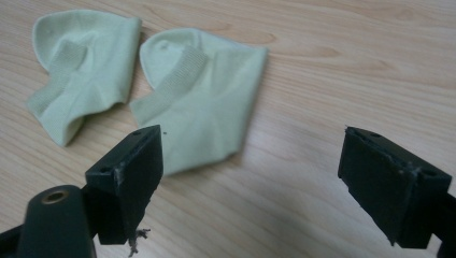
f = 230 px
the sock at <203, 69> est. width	7 centimetres
